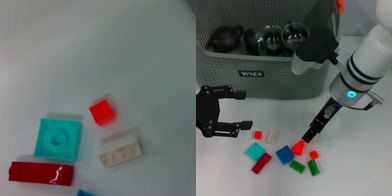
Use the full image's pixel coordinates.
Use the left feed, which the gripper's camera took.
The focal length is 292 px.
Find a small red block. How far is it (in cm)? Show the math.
Location: (102, 111)
Edges: (98, 102), (107, 123)
Size in pixels = √((107 − 98)² + (123 − 102)²) = 23 px
Actual size ≈ 1.8 cm
Depth = focal length × actual size / size in pixels = 292 × 1.8 / 23 = 22.9 cm
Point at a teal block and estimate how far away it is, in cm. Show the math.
Location: (57, 139)
Edges: (37, 135), (79, 142)
Size in pixels = √((79 − 37)² + (142 − 135)²) = 43 px
Actual size ≈ 3.3 cm
Depth = focal length × actual size / size in pixels = 292 × 3.3 / 43 = 22.4 cm
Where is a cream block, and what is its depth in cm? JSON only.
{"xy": [121, 151], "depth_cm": 22.7}
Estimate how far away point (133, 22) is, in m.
0.258
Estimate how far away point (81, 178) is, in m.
0.228
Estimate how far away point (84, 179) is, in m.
0.228
